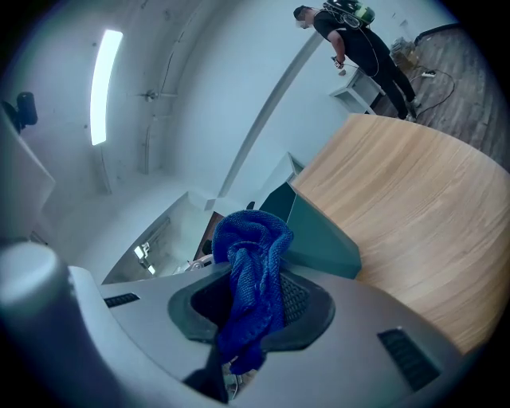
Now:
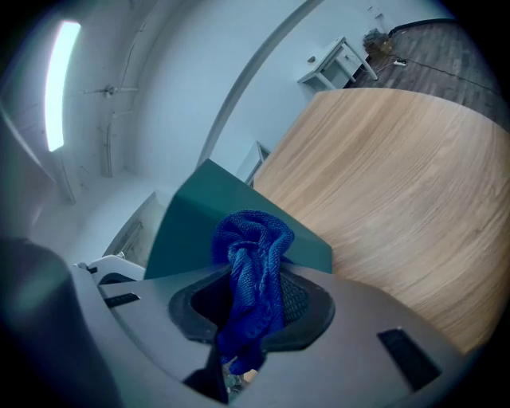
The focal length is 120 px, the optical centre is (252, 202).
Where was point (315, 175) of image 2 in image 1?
[349, 197]
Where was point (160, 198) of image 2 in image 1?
[192, 198]
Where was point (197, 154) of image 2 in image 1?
[230, 161]
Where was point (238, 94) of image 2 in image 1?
[272, 106]
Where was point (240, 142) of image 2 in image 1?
[272, 152]
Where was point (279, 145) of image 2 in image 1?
[312, 163]
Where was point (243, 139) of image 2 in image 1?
[275, 149]
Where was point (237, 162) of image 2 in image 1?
[267, 171]
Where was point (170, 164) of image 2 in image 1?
[204, 168]
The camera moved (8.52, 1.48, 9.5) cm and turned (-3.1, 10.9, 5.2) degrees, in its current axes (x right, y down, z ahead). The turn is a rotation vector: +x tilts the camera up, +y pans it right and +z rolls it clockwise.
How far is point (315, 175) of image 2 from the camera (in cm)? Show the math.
Same point in image 1: (349, 197)
Lens distortion: too large to triangulate
Estimated depth ≈ 36.6 cm
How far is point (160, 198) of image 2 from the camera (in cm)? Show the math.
Same point in image 1: (192, 198)
Lens distortion: too large to triangulate
Estimated depth ≈ 232.8 cm
